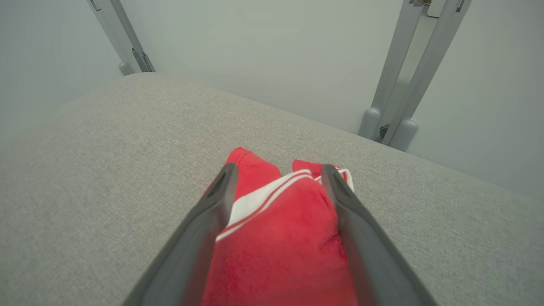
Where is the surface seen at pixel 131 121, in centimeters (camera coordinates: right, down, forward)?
(-23.1, -5.1, 34.1)

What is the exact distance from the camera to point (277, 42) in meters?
0.530

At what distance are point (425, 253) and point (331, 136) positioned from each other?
0.178 metres

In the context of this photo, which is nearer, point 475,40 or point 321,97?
point 475,40

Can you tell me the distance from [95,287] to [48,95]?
2.696ft

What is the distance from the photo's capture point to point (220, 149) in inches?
11.33

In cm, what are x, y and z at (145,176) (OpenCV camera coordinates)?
(-15.6, 3.0, 25.7)

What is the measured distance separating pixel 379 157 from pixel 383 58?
0.887 feet

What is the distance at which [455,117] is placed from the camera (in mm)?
430

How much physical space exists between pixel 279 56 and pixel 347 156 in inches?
15.15

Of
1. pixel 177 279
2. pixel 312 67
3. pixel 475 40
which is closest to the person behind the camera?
pixel 177 279

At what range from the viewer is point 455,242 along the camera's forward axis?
197 mm

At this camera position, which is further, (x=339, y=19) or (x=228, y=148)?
(x=339, y=19)

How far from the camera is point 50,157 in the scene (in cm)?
29.1

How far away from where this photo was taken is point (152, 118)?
1.122 ft

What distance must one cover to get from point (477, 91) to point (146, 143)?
1.918 feet

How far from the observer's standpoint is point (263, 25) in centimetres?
51.9

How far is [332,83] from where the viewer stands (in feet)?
1.734

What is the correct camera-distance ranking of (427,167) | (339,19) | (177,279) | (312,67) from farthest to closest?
(312,67), (339,19), (427,167), (177,279)

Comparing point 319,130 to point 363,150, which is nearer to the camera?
point 363,150

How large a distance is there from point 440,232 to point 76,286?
1.134ft

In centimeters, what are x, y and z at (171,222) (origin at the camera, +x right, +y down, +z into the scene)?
(-10.3, 7.2, 21.5)

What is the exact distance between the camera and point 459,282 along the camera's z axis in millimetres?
172
